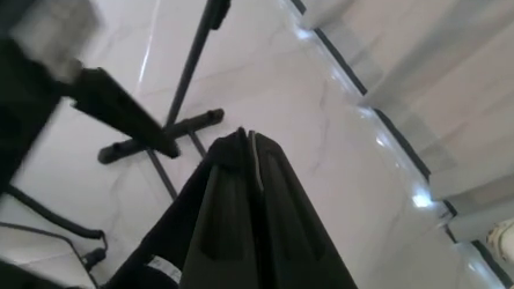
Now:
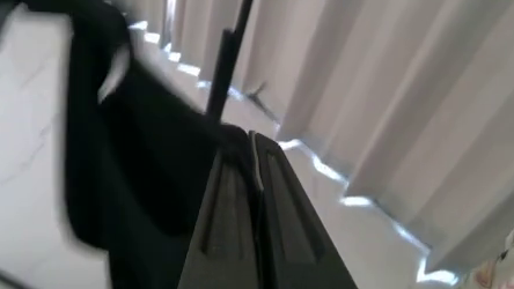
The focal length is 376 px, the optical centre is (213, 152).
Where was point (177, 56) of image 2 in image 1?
out of view
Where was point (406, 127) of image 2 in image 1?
[451, 47]
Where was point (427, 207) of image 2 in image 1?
[441, 141]
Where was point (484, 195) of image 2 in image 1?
[510, 143]
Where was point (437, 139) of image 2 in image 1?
[481, 68]
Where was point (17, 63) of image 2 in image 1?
out of view
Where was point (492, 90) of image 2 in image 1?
out of view
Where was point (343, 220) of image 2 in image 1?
[346, 138]
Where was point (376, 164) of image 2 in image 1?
[400, 83]
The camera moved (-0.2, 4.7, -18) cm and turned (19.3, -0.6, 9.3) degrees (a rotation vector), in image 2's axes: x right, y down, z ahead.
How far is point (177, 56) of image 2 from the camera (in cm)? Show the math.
In image 1: out of view, so can't triangulate
Estimated depth ≈ 210.6 cm
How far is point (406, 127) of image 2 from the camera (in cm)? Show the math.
In image 1: (451, 47)
Lens distortion: small
Without the rotation = (451, 47) rotated by (-19.3, 0.6, -9.3) degrees = (435, 140)
Parallax in x = 435 - 406 = 29 px
Pixels from centre = 435 - 213 = 222 px
Depth = (focal length × move right - pixels from centre × move ahead) / parallax = (376 × (-0.2) - 222 × (-18)) / 29 = (-75.2 - (-3996)) / 29 = 3920.8 / 29 = 135.2 cm
